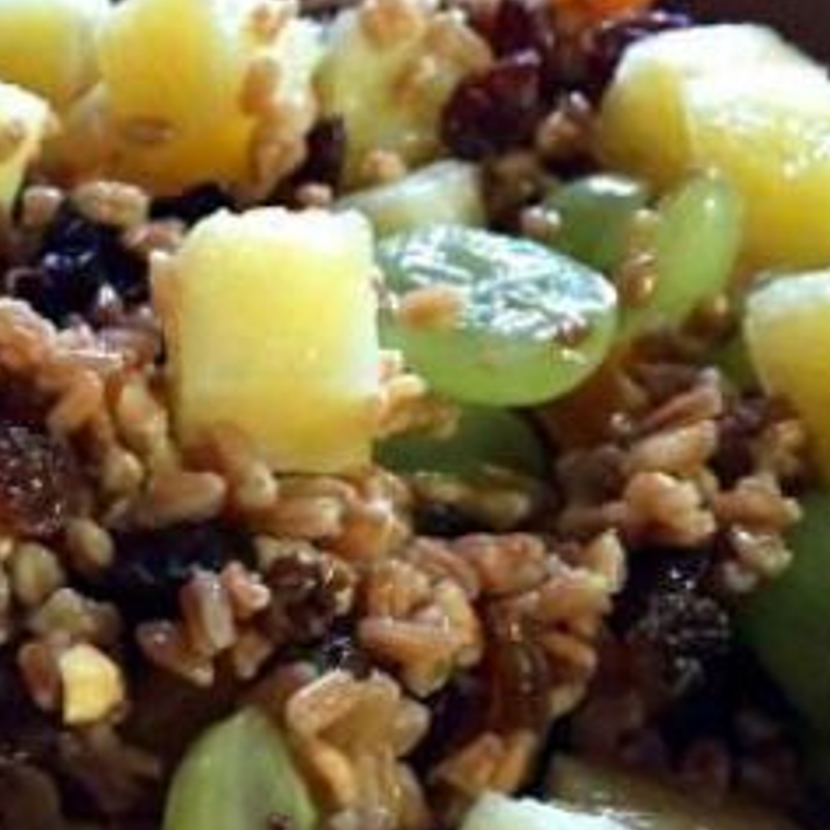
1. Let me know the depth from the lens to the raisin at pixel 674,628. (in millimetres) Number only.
247
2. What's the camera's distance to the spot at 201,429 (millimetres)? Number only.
247
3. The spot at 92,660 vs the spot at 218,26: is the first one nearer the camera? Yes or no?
yes
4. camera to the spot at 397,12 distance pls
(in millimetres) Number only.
294
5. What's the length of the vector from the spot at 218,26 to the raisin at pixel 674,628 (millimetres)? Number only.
63
